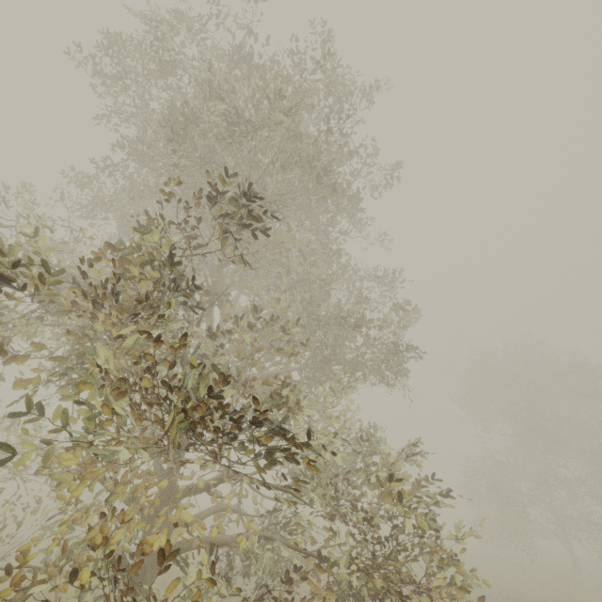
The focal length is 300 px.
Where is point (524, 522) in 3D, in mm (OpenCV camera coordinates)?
(14763, 14638, 19891)

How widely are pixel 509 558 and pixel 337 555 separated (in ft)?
60.8

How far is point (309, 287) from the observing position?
8.91 meters

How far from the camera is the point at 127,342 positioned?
7.41 feet

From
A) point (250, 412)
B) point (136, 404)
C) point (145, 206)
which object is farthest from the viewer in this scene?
point (145, 206)

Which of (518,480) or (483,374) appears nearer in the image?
(518,480)

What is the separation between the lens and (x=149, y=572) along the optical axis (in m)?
5.31

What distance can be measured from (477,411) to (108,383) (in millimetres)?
32472

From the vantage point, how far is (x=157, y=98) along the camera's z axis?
5.85 meters

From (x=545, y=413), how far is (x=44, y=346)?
27719 mm

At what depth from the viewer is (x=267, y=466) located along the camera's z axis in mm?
2750

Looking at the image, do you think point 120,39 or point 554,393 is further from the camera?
point 554,393

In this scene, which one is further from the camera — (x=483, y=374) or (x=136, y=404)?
(x=483, y=374)

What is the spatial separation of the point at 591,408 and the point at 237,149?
3033 cm

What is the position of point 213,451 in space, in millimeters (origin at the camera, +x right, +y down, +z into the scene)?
(-847, 1455, 2900)

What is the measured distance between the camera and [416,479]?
531 cm

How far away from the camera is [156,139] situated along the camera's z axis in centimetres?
668

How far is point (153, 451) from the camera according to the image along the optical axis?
2.68 meters

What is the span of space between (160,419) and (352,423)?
336 inches

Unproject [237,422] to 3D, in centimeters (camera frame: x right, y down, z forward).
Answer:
(-54, 103, 254)

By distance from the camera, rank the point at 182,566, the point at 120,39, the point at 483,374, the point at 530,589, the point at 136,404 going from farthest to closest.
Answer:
the point at 483,374, the point at 530,589, the point at 120,39, the point at 182,566, the point at 136,404
